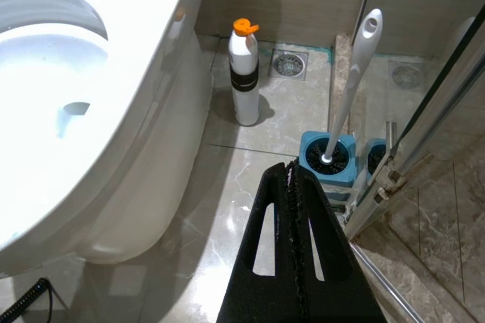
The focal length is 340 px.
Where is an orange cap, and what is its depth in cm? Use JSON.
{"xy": [244, 30], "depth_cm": 59.3}
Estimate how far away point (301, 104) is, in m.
0.855
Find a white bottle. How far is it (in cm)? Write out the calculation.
Pixel: (244, 60)
Edge pixels: (231, 72), (258, 72)
Size in the image = 258 - 231 = 27 px
True size: about 5.5 cm
Depth = focal length * true size / size in the image = 340 * 5.5 / 27 = 69.3 cm
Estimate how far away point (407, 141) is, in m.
0.377
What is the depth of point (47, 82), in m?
0.571
